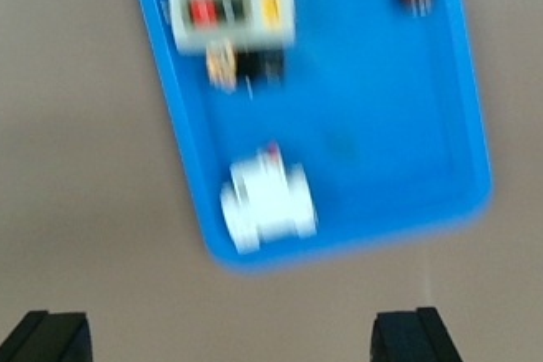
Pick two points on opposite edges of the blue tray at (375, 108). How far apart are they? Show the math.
Actual span ≈ 26.0 cm
Edges: (164, 88), (462, 23)
Apparent span = √((462 - 164)² + (88 - 23)²) = 305 px
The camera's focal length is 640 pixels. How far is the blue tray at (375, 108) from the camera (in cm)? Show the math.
Distance = focal length · actual span / apparent span = 640 · 26.0 / 305 = 54.6 cm
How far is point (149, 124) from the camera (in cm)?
58.5
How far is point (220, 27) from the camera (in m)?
0.51
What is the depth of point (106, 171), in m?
0.59
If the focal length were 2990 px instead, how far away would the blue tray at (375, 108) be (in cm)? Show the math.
Distance = focal length · actual span / apparent span = 2990 · 26.0 / 305 = 254.9 cm
